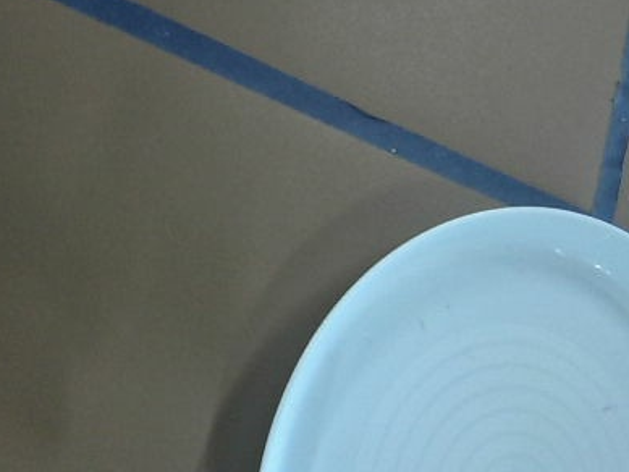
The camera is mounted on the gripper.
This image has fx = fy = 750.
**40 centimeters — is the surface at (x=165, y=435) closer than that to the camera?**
yes

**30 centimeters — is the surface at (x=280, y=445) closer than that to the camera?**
yes

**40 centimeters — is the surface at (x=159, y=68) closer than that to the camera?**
yes

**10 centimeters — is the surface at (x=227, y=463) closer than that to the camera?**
no

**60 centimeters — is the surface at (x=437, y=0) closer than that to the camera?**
yes

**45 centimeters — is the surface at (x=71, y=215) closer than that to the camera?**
yes

